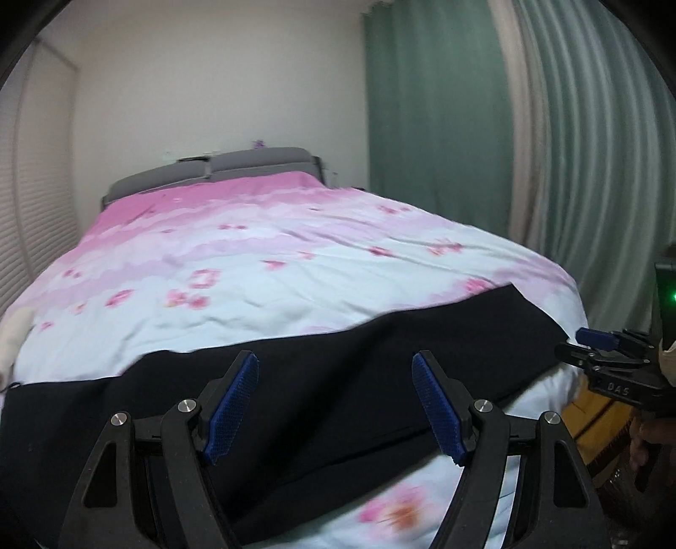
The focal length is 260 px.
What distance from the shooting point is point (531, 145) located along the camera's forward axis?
0.979 meters

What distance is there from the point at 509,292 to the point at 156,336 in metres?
0.640

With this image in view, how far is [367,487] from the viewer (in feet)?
0.501

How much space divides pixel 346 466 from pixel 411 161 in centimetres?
218.0

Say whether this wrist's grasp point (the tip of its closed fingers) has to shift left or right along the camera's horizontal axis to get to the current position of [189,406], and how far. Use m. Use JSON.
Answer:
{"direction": "left", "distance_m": 0.049}

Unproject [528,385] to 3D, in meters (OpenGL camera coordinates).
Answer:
(0.254, -0.128, -0.252)

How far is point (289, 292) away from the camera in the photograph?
425 millimetres

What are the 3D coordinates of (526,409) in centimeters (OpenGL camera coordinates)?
(23.3, -14.7, -22.5)

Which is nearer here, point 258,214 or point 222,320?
point 222,320

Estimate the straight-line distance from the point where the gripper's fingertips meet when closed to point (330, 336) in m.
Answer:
0.173

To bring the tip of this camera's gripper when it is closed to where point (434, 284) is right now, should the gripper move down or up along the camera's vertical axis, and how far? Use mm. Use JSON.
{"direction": "up", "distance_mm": 41}

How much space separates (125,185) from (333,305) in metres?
2.078

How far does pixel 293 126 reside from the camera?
205.7cm

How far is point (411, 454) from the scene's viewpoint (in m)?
0.176

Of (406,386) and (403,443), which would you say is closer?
(403,443)

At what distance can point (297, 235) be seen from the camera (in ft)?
2.192

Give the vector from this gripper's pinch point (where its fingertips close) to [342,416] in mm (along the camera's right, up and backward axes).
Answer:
(7, -83, -88)

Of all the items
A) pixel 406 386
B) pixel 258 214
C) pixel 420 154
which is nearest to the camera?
pixel 406 386

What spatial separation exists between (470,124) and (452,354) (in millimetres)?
1727

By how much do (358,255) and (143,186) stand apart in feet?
6.142

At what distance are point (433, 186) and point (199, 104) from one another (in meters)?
2.104

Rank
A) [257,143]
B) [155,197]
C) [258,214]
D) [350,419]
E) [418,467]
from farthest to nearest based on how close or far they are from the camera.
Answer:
[257,143] > [155,197] > [258,214] > [350,419] > [418,467]

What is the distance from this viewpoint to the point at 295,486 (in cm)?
15.2

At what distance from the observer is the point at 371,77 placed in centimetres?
192.3

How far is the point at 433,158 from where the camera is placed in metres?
1.697

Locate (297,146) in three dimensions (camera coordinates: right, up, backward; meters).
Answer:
(-0.345, 1.317, -2.158)

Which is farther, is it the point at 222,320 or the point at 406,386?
the point at 222,320
